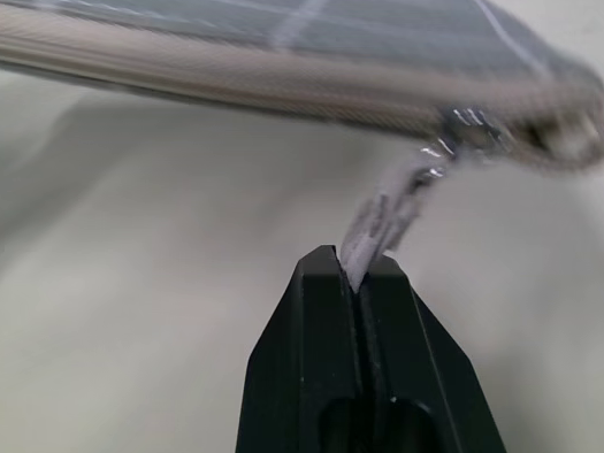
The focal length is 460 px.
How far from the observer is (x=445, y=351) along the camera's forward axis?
2.57 inches

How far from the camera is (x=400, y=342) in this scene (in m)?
0.064

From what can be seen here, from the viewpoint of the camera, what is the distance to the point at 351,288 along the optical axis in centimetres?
7.5

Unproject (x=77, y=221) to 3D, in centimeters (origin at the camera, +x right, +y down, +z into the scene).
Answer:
(-9.0, -0.2, 17.9)

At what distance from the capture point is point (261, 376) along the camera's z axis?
0.063m

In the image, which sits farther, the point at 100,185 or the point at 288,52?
the point at 100,185

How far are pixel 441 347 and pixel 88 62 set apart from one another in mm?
84

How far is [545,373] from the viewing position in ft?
0.390

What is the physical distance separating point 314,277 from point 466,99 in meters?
0.041

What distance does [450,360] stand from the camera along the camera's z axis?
64 mm

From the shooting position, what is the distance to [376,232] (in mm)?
81

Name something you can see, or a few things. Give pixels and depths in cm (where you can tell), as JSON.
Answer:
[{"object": "zip slider", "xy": [465, 130], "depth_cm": 8.1}, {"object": "pull cord", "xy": [391, 205]}]

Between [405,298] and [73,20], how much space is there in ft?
0.274

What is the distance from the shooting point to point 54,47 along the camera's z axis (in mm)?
90

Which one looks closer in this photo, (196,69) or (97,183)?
(196,69)

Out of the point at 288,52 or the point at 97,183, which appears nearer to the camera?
the point at 288,52

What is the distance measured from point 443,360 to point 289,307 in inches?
0.96

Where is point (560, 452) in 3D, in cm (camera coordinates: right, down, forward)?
(6.1, 5.3, 10.6)
